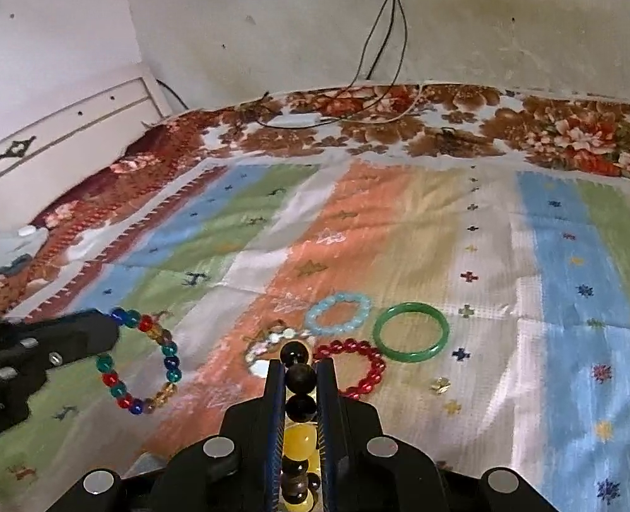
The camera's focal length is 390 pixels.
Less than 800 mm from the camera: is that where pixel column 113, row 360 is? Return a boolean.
true
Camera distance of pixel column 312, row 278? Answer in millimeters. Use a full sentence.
Pixel column 312, row 278 has a depth from the camera of 459 mm.
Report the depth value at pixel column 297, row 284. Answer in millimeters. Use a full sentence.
In this image, the depth of pixel column 297, row 284 is roughly 453 mm.
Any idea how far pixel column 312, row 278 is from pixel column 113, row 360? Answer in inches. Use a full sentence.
Between pixel column 312, row 278 and pixel column 113, row 360, the distance is 9.8 in.
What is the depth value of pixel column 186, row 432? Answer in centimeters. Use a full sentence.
Along the camera's viewing axis, pixel column 186, row 432 is 28.9 cm out.
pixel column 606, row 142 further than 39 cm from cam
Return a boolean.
true
